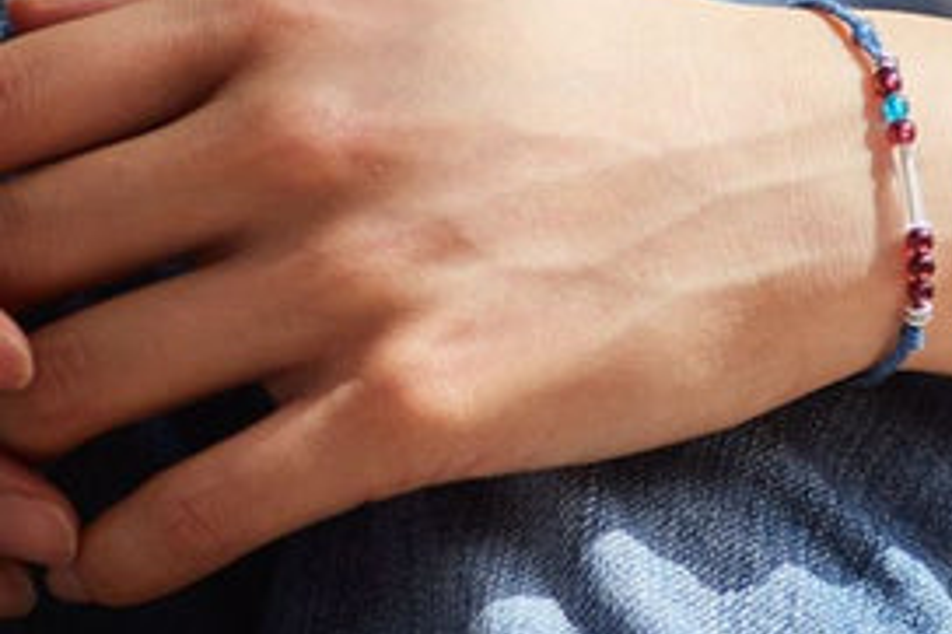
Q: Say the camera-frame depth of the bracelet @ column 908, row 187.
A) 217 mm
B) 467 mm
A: B
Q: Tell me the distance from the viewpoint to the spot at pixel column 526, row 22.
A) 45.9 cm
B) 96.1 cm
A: A
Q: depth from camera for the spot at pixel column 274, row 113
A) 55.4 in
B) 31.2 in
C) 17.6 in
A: C
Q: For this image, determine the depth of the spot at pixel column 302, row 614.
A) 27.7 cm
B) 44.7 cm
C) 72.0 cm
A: B
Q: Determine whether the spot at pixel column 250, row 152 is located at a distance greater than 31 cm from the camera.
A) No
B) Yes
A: B
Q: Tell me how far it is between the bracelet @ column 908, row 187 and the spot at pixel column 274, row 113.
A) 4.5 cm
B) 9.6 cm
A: B
